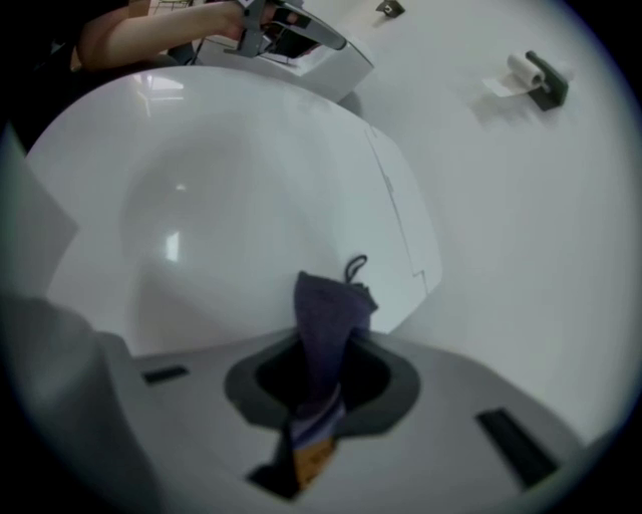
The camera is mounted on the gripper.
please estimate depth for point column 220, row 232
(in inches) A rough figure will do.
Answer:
I'd estimate 4 in.
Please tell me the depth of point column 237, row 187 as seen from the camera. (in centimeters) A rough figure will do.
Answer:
That's 10 cm.
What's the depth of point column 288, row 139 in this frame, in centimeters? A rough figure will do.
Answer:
Depth: 14 cm.
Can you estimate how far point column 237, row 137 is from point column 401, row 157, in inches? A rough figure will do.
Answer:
About 16 in, straight-line.
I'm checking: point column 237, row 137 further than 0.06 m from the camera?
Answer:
Yes
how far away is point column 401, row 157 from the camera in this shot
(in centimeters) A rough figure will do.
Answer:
Looks like 33 cm.
